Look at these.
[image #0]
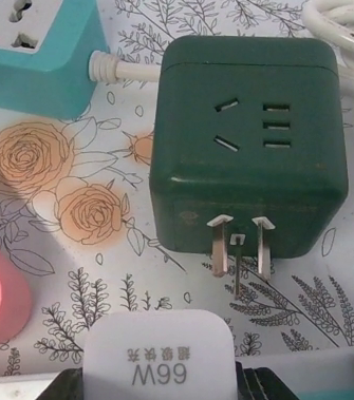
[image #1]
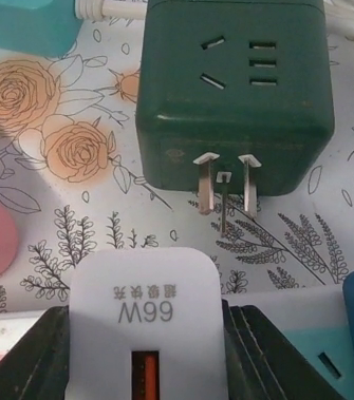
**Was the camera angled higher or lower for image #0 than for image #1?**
Higher.

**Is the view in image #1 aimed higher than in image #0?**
No.

